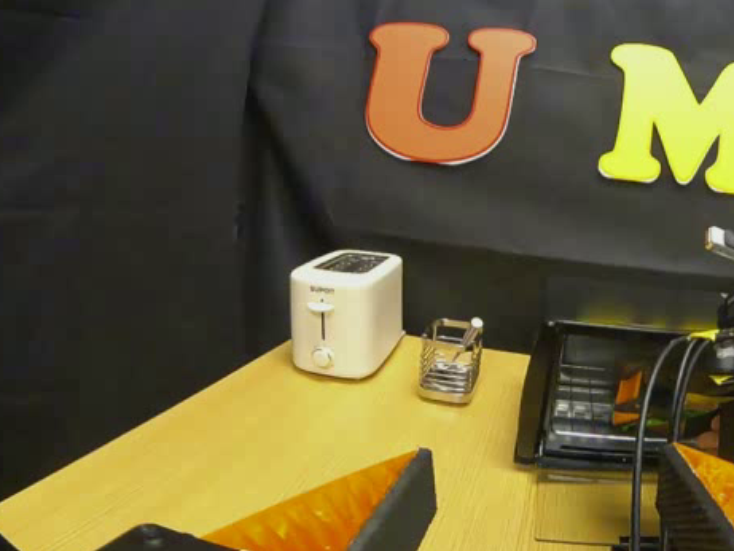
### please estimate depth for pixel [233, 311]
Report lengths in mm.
About 1049 millimeters

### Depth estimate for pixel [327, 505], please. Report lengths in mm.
About 119 millimeters

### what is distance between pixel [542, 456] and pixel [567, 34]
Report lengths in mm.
About 821 millimeters

